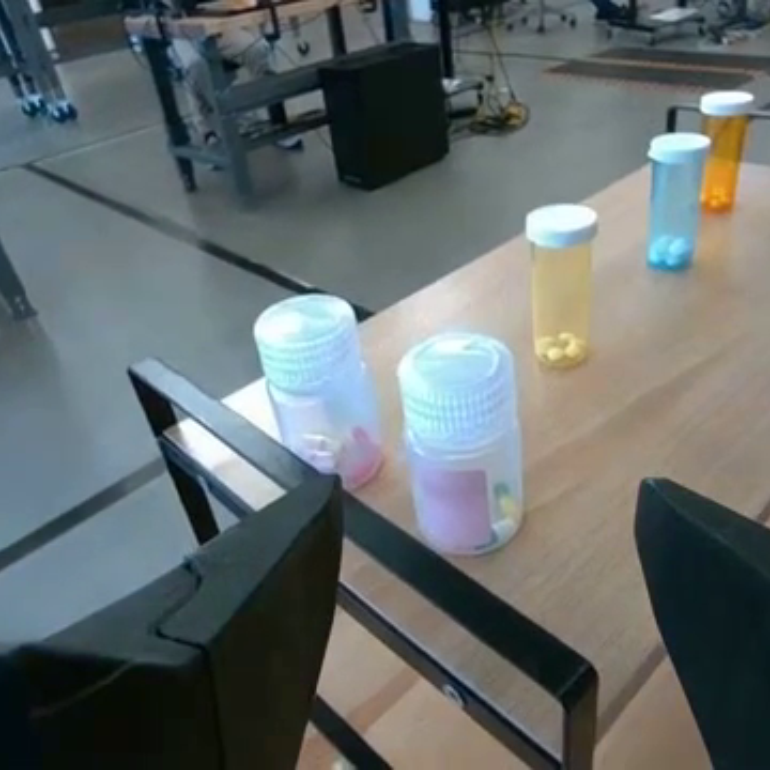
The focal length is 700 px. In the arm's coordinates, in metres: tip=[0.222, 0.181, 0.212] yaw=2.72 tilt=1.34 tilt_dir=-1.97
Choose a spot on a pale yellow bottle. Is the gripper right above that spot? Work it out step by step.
Pale yellow bottle: pixel (561, 225)
Spot straight below the gripper: below the image
Error right in the image ≈ 0.034 m
Error up in the image ≈ 0.172 m
Image right, in the arm's axes = (cos(yaw), sin(yaw)) = (cos(2.72), sin(2.72)) = (-0.912, 0.409)
Image up, in the arm's axes = (-sin(yaw), cos(yaw)) = (-0.409, -0.912)
Move = error right × image right + error up × image up = 0.034 × (-0.912, 0.409) + 0.172 × (-0.409, -0.912) = (-0.101, -0.143) m
New position = tip + move = (0.222, 0.181) + (-0.101, -0.143) = (0.121, 0.038) m
Length of the move = √((-0.101)² + (-0.143)²) = 0.175 m
Lined up (within 0.02 m)? 0.175 ≥ 0.02, so no
